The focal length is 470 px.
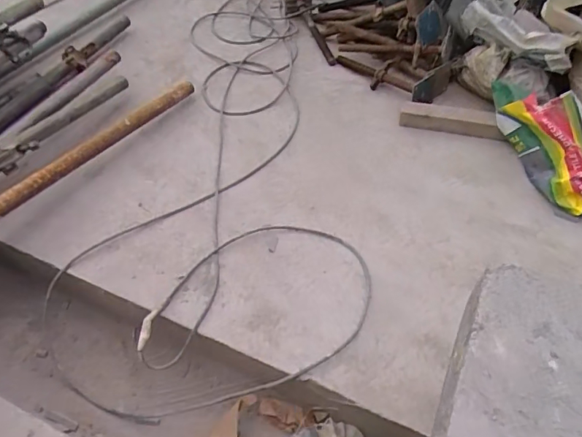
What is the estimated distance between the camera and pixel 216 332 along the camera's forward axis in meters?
1.143

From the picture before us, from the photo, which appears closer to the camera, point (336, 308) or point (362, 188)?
point (336, 308)

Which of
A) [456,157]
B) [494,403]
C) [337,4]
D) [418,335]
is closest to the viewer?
[494,403]

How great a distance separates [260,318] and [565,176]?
37.19 inches

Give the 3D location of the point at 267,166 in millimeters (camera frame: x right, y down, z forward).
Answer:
(-74, -168, 1504)

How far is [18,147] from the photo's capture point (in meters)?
1.358

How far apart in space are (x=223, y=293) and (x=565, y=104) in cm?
109.1

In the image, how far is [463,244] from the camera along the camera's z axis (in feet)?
4.252

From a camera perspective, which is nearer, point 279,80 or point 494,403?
point 494,403

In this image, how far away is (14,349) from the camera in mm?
1373

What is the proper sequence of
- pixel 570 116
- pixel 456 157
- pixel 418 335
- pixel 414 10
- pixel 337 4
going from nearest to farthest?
1. pixel 418 335
2. pixel 570 116
3. pixel 456 157
4. pixel 414 10
5. pixel 337 4

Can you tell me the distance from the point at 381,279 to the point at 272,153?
0.567 m

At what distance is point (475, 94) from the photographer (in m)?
1.680

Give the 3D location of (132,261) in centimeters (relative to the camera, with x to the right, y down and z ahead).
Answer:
(-41.6, 11.0, 126.8)

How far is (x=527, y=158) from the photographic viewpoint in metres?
1.434

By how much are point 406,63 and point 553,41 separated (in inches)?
19.73

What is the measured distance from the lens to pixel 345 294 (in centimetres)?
119.4

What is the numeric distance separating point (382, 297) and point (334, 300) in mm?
119

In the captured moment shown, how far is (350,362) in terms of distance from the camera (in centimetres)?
108.6

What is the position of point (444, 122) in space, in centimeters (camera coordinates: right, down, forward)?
(53.5, -33.4, 160.6)

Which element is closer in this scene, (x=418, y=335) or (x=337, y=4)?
(x=418, y=335)

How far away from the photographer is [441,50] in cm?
169.6

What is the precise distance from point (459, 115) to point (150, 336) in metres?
1.204
